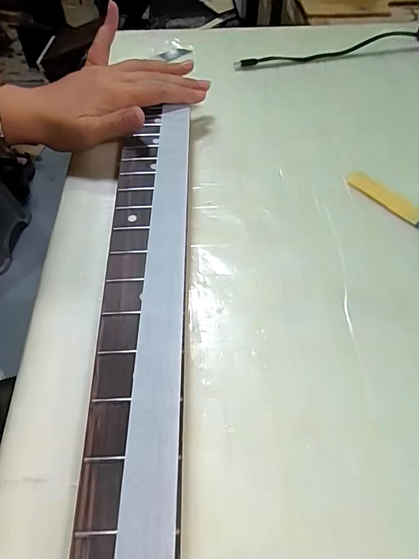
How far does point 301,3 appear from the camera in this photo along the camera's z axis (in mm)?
551

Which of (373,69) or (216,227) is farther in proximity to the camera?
(373,69)

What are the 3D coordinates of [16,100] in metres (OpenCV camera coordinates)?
(-0.158, -0.147, 0.318)

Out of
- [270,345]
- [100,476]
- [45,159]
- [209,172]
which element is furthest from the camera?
[45,159]

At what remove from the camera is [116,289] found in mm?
240

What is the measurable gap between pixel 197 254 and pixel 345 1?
1.634ft

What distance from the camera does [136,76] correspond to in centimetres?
32.6

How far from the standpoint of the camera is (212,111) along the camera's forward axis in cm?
37.2

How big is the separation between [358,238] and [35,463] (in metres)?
0.256

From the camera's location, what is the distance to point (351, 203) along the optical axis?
30.8 cm

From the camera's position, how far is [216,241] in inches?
11.41

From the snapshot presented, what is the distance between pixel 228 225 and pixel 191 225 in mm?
28

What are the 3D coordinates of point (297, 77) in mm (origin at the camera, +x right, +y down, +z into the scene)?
(93, -214, 410)

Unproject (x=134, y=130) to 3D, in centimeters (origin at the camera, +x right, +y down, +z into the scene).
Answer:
(-5.9, -11.8, 30.6)

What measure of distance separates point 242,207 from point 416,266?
134mm

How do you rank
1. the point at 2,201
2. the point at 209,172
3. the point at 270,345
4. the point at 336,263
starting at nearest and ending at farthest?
the point at 270,345, the point at 336,263, the point at 209,172, the point at 2,201

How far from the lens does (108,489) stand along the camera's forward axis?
183 mm

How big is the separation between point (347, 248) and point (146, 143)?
17.7 centimetres

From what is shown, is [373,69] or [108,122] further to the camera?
[373,69]

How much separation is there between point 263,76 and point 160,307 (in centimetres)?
31.0

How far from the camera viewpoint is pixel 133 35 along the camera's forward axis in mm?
476

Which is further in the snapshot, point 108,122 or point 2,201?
point 2,201

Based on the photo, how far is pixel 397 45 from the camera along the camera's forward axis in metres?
0.424
